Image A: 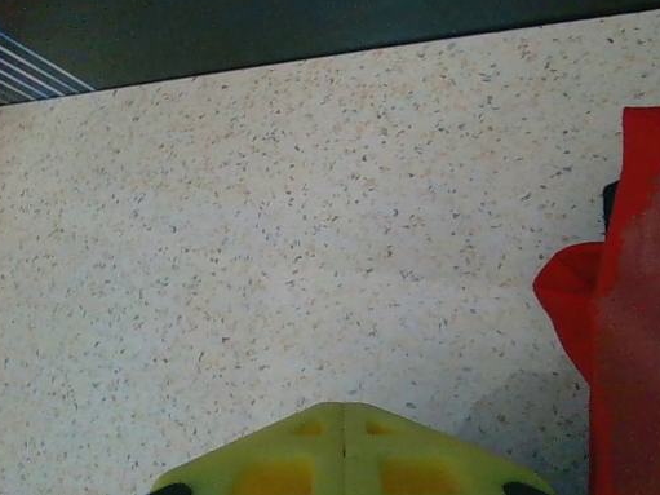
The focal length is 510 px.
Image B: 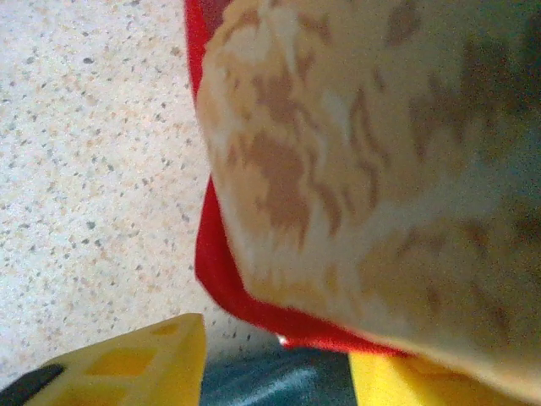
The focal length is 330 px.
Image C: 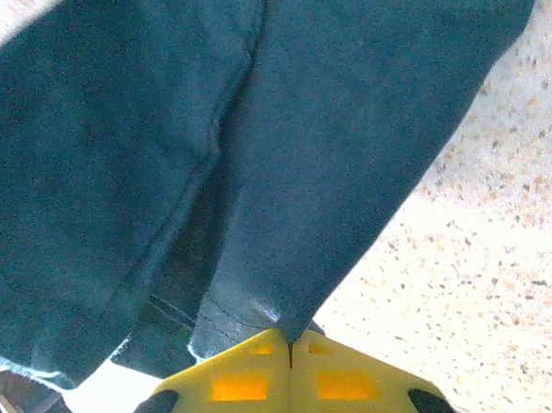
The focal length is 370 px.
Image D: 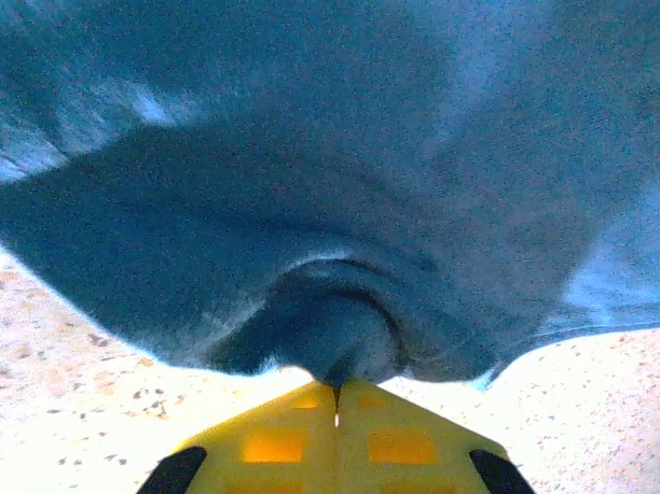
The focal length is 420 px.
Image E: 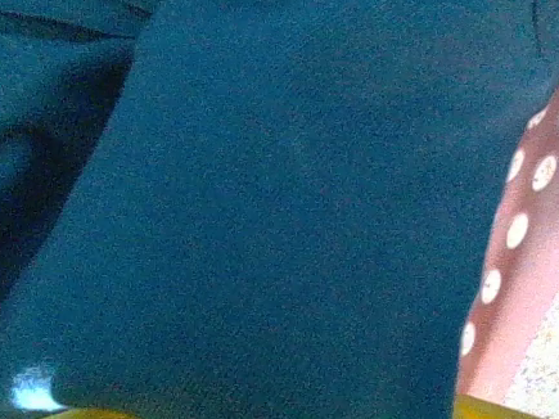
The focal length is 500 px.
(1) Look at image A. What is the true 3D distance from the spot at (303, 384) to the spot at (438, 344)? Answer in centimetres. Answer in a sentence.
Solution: The direct distance between the spot at (303, 384) and the spot at (438, 344) works out to 7.1 cm.
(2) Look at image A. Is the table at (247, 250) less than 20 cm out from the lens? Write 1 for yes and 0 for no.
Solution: 0
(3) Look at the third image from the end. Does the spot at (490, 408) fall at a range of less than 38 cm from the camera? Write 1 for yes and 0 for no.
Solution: 1
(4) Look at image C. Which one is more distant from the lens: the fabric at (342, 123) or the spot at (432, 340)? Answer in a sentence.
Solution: Of the fabric at (342, 123) and the spot at (432, 340), the camera is farther from the spot at (432, 340).
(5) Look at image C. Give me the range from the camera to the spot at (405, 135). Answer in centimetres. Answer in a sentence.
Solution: The range from the camera to the spot at (405, 135) is 14.8 cm.
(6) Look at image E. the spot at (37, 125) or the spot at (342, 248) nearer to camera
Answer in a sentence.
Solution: From the camera's viewpoint, the closer of the spot at (37, 125) and the spot at (342, 248) is the spot at (342, 248).
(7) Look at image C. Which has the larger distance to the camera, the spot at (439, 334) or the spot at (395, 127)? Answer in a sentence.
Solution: For the spot at (439, 334) versus the spot at (395, 127), the deeper object is the spot at (439, 334).
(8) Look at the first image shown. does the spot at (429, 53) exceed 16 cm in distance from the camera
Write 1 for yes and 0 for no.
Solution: 1
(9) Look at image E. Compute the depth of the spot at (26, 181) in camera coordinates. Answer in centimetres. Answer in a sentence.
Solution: Relative to the camera, the spot at (26, 181) sits at a depth of 10.3 cm.
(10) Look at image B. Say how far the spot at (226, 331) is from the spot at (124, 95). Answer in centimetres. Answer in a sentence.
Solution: The spot at (226, 331) and the spot at (124, 95) sit about 10.7 cm from each other.
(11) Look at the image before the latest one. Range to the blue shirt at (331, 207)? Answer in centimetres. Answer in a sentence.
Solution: The blue shirt at (331, 207) appears at a camera distance of 9.4 cm.
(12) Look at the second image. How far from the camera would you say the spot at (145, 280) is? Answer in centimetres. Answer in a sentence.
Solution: Seen from the camera, the spot at (145, 280) lies at a depth of 14.8 cm.
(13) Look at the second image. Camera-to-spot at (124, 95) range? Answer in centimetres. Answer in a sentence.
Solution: The spot at (124, 95) appears at a camera distance of 13.3 cm.
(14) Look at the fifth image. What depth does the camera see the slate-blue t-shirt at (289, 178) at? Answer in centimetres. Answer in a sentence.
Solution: The estimated depth of the slate-blue t-shirt at (289, 178) from the camera is 8.1 cm.
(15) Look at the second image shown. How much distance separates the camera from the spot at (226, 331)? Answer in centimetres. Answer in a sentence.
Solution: The camera sees the spot at (226, 331) at a depth of 14.4 cm.
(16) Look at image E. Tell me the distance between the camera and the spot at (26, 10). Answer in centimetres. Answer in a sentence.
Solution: The z-distance from the camera to the spot at (26, 10) is 12.6 cm.
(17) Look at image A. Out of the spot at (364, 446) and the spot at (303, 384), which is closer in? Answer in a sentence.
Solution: Measured from the camera, the closer of the spot at (364, 446) and the spot at (303, 384) is the spot at (364, 446).
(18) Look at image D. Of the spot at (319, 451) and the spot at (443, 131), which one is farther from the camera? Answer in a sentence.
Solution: For the spot at (443, 131) versus the spot at (319, 451), the deeper object is the spot at (443, 131).
